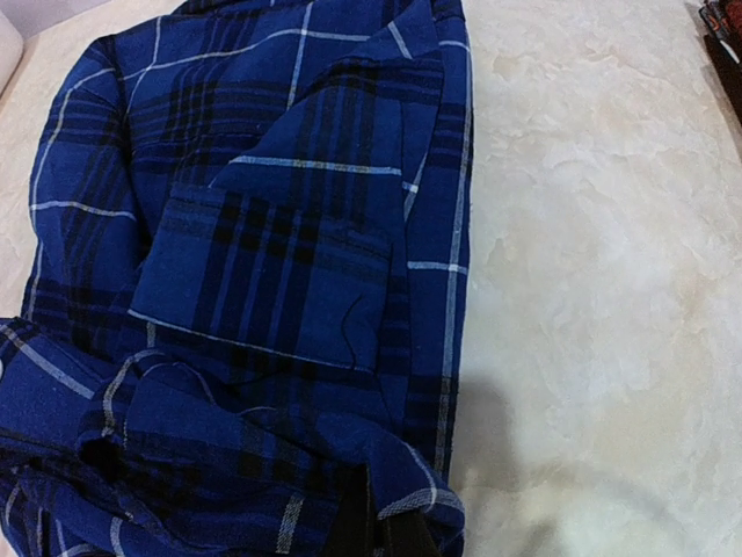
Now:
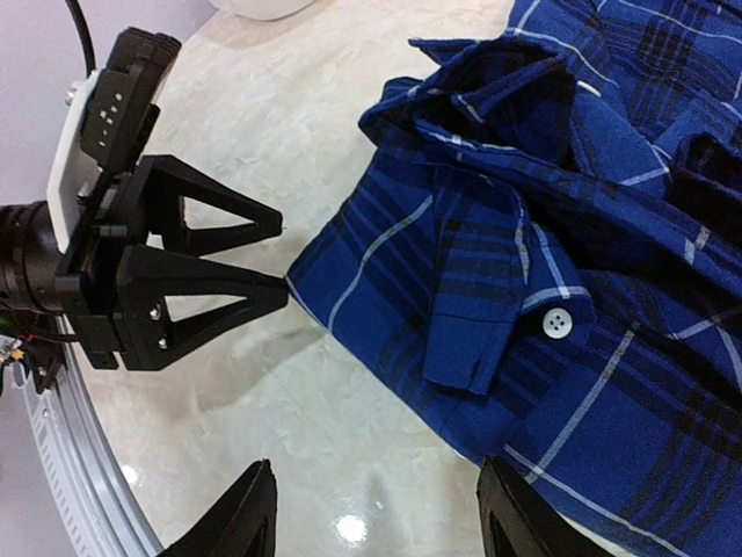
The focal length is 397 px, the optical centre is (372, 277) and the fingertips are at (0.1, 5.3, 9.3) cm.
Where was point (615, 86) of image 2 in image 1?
[129, 214]
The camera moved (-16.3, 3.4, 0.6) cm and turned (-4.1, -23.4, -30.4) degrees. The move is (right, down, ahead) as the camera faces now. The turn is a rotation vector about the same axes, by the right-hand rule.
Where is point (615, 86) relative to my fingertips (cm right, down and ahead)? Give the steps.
Match in image 1: (129, 214)
Lens distortion: too large to triangulate
Depth by eye ≈ 19.3 cm
Right of the camera ≈ 14.9 cm
Down from the camera ≈ -11.7 cm
From the fingertips = (right, down, depth) - fingertips = (14.9, -11.7, 19.3) - (0.1, 5.3, 9.3) = (14.8, -17.0, 10.0) cm
Would the fingertips close on that exact spot? no
